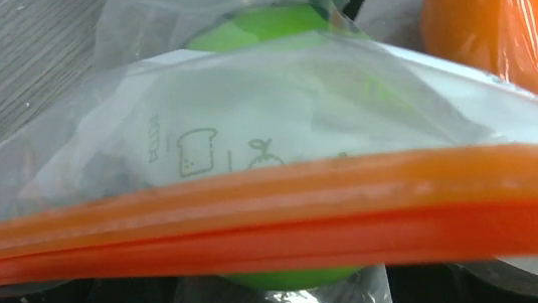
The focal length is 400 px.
Where is the orange fruit at column 517, row 2 left-right relative to the gripper fingers, and how far (meters)? A rough figure will do. Leave out the unit. Positive means right.
0.08
what's the forward distance to the orange fruit at column 517, row 2 from the fingertips along the tool axis
Answer in meters. A rough figure will do. Leave out the unit.
0.04
